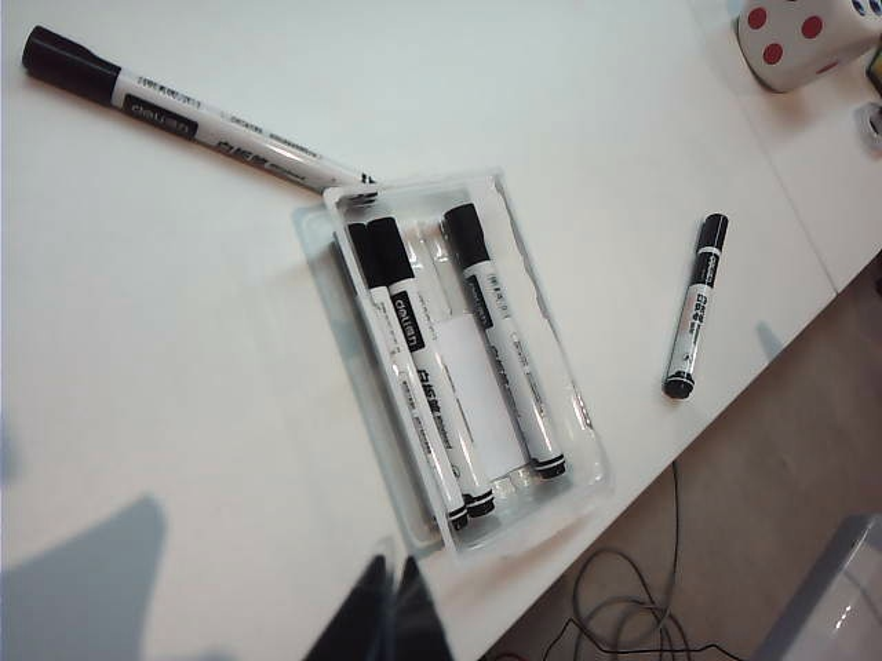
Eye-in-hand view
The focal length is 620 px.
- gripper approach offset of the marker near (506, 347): 20.2 centimeters
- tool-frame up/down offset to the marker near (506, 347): Down 7.7 centimeters
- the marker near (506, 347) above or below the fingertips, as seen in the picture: Above
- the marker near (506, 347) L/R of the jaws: Right
